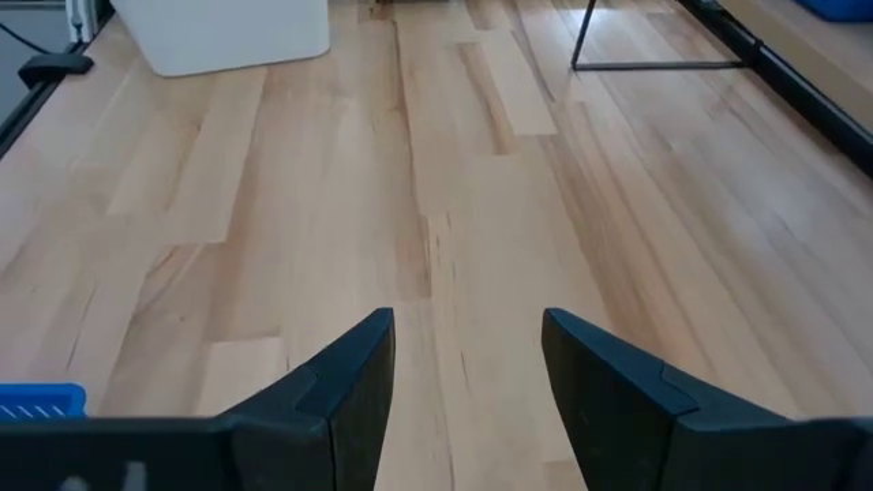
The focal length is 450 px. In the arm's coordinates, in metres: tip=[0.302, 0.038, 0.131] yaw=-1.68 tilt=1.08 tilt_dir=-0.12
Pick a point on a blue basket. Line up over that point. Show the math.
Blue basket: pixel (32, 401)
Spot straight below the gripper: (449, 481)
Error right in the picture ≈ -0.176 m
Error up in the picture ≈ 0.015 m
Picture right, in the arm's axes = (cos(yaw), sin(yaw)) = (cos(-1.68), sin(-1.68)) = (-0.109, -0.994)
Picture up, in the arm's axes = (-sin(yaw), cos(yaw)) = (0.994, -0.109)
Move = error right × picture right + error up × picture up = -0.176 × (-0.109, -0.994) + 0.015 × (0.994, -0.109) = (0.034, 0.173) m
Target = tip + move = (0.302, 0.038) + (0.034, 0.173) = (0.336, 0.211) m
Distance to move = √(0.034² + 0.173²) = 0.176 m
Already lined up (within 0.02 m)? 0.176 ≥ 0.02, so no
